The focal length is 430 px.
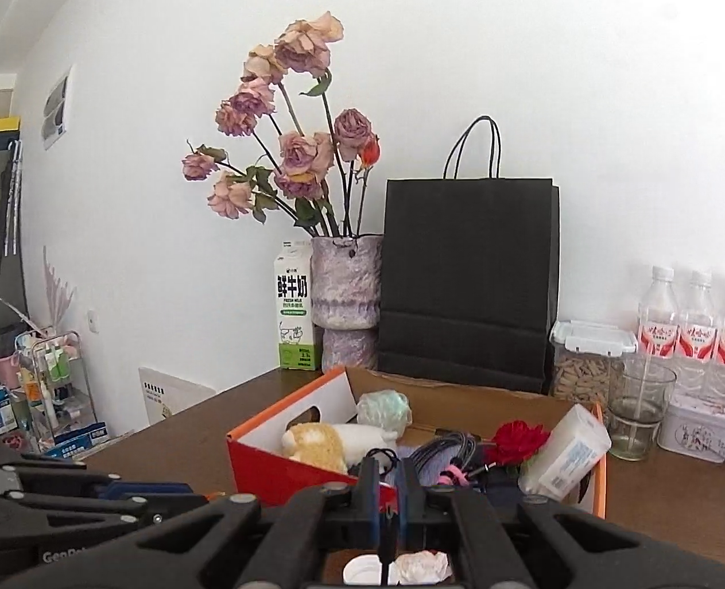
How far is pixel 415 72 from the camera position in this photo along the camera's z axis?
26.71 inches

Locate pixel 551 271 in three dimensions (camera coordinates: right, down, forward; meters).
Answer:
(0.238, -0.035, 0.508)

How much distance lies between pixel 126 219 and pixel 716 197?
1484 millimetres

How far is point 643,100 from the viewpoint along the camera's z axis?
1.619ft

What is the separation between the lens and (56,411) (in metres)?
1.505

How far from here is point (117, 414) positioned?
147.7 centimetres

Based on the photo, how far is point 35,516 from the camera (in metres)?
0.106

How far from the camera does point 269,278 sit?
91.8cm

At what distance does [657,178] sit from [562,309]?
259mm

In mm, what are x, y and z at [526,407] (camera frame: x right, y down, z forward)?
(188, 126, 453)

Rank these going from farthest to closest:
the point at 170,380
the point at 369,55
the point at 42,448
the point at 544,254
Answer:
the point at 42,448 → the point at 170,380 → the point at 369,55 → the point at 544,254

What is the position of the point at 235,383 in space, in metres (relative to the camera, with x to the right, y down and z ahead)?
(-0.326, 0.218, 1.035)

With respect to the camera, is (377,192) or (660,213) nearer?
(660,213)

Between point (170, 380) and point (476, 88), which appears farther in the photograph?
point (170, 380)

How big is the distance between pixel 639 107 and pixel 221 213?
0.660 m

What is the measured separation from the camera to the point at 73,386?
65.53 inches

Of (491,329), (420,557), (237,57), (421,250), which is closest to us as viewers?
(420,557)

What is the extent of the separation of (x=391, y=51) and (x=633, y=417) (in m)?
0.704

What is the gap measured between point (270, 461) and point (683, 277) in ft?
1.910

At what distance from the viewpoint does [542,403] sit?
44.4cm

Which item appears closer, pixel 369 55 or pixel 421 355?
pixel 421 355

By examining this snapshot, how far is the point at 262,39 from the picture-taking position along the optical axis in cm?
85.6

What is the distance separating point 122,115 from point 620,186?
56.45 inches
